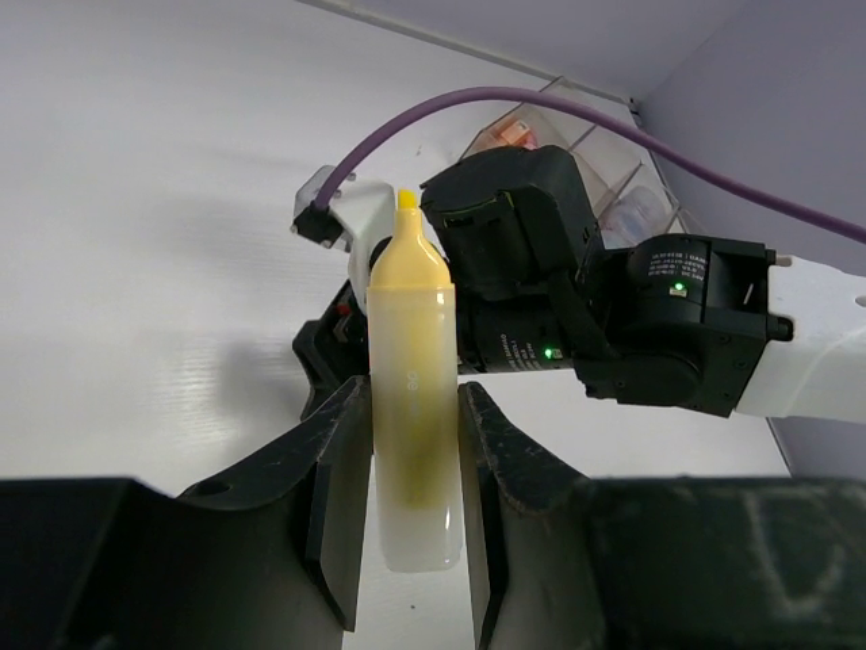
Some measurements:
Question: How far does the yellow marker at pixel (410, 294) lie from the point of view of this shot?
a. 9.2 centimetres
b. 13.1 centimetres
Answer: b.

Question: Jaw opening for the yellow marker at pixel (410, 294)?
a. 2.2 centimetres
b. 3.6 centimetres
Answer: a.

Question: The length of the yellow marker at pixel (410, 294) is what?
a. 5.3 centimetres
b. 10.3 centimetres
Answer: b.

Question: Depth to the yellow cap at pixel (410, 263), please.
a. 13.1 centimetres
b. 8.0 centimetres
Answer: a.

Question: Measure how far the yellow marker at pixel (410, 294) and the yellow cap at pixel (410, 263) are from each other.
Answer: 0.8 centimetres

